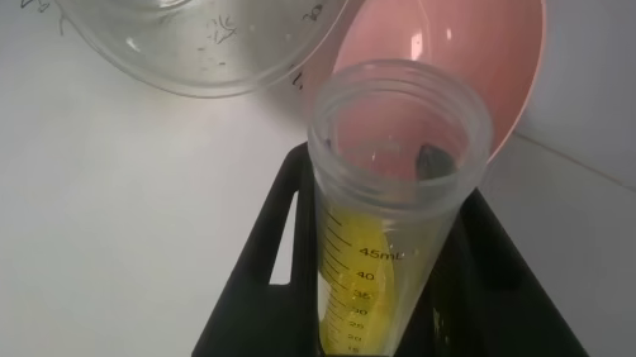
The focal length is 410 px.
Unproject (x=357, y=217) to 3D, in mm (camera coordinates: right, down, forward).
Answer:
(9, 8, 88)

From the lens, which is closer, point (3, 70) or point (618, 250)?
point (3, 70)

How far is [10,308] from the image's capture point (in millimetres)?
229

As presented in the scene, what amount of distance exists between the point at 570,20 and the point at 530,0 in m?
0.087

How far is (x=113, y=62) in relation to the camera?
7.73 inches

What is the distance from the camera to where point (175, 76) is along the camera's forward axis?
21.3 centimetres

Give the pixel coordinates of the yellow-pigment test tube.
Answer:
(379,215)

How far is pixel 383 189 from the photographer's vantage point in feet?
0.271

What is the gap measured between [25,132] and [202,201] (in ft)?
0.319

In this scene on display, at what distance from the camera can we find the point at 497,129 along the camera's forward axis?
263mm

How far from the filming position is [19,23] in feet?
0.565

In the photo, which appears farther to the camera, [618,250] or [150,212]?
[618,250]

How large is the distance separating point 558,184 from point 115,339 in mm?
400

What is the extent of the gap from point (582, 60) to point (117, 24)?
30.3 cm

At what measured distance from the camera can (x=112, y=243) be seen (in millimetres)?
241

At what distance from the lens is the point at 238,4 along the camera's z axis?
21.1 cm

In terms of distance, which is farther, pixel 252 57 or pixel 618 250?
pixel 618 250

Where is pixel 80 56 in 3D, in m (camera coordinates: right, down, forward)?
(-0.107, -0.055, 0.189)
